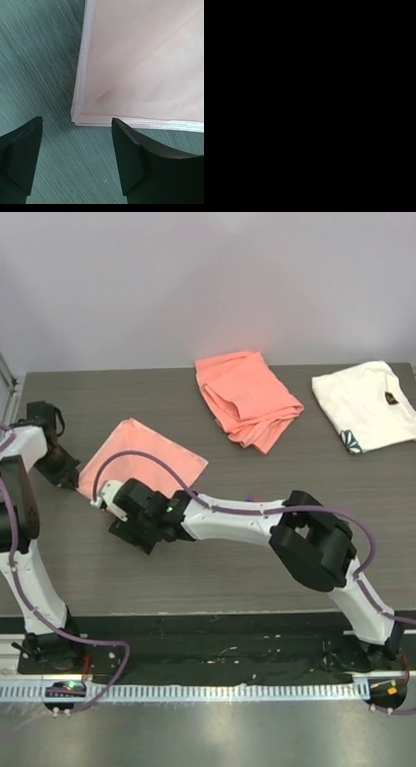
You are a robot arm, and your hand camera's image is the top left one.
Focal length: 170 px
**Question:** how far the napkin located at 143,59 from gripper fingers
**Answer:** 9.4 centimeters.

